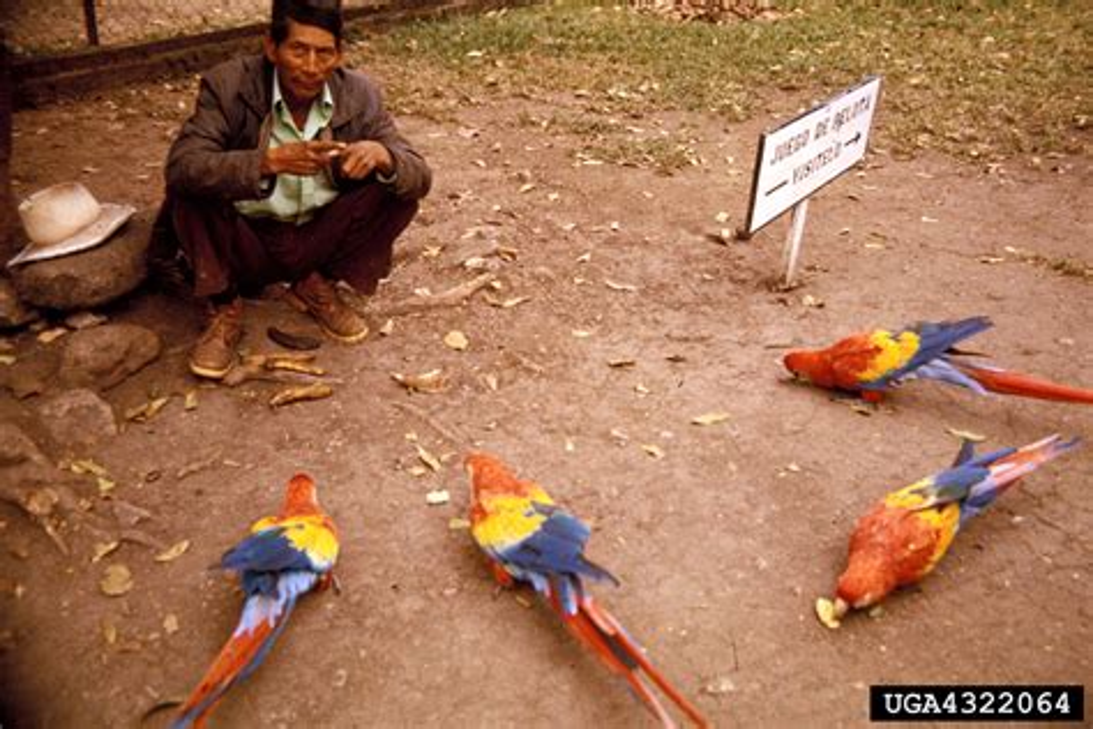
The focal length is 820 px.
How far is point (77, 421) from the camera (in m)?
3.000
